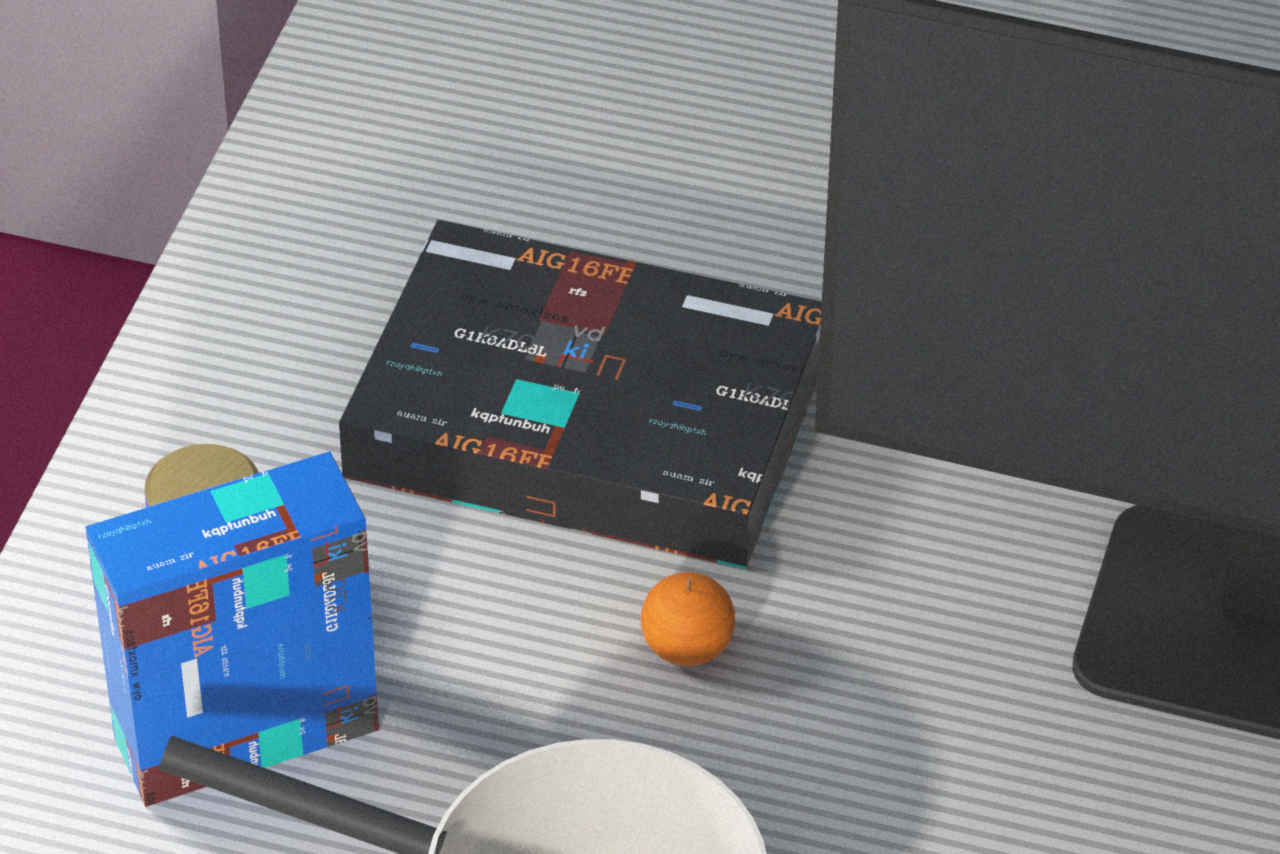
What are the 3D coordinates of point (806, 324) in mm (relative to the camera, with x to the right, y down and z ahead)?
(113, -70, 2775)

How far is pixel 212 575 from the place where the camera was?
95.74 inches

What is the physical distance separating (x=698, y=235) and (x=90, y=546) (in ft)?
2.064

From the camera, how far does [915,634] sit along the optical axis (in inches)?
104.63

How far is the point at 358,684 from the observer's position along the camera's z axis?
8.394ft

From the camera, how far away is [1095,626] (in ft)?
8.695

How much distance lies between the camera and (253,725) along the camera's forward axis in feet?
8.345

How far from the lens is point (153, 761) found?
99.51 inches

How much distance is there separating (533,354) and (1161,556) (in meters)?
0.441

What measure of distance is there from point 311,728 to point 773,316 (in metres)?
0.450

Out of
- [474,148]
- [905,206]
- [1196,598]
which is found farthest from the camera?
[474,148]

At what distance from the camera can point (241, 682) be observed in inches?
98.83

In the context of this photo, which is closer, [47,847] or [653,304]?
[47,847]

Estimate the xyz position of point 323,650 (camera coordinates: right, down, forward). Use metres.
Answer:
(-0.195, 0.138, 2.522)

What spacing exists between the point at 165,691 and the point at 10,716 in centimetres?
16.5

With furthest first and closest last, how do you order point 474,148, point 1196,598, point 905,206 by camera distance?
1. point 474,148
2. point 1196,598
3. point 905,206

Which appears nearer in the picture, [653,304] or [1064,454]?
[1064,454]

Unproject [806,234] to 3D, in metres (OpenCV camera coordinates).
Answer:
(0.119, -0.137, 2.916)

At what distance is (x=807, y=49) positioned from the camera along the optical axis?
10.019ft

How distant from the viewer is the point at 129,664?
2.456 meters

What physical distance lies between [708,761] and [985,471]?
12.40 inches

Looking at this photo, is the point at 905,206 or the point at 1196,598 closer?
the point at 905,206

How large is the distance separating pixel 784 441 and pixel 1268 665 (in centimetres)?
35.5
